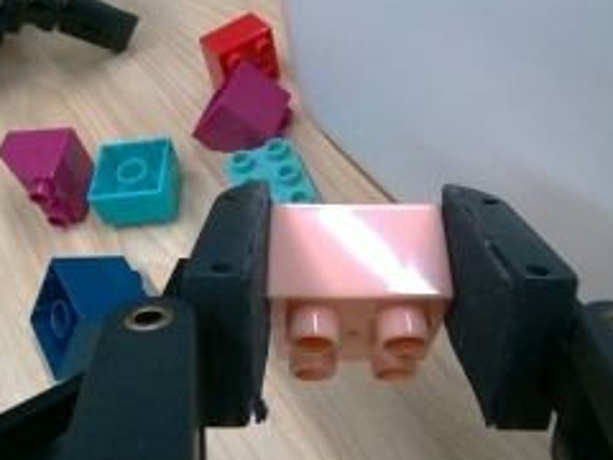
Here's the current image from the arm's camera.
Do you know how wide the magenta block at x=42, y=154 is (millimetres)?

approximately 32 mm

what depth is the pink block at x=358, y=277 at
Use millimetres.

approximately 96 mm

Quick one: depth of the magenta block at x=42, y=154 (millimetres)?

approximately 235 mm

